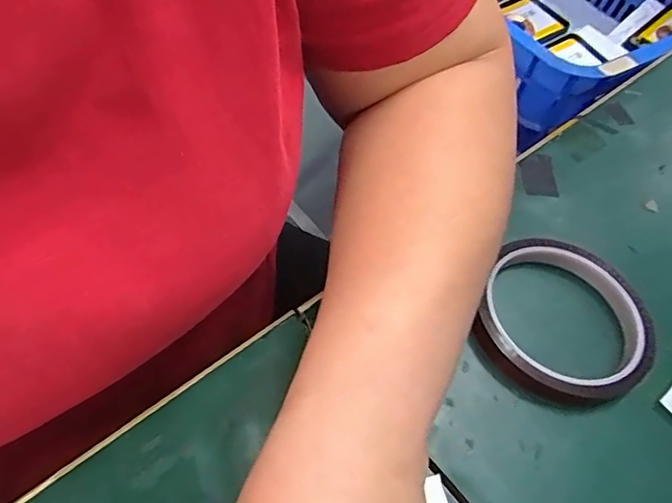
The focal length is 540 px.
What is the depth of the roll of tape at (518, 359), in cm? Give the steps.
Edge pixels: (471, 329), (653, 329)
Physical size ≈ 9.9 cm
Size in the image = 653 - 471 = 182 px
Distance from the camera = focal length · physical size / size in the image = 540 · 9.9 / 182 = 29.4 cm
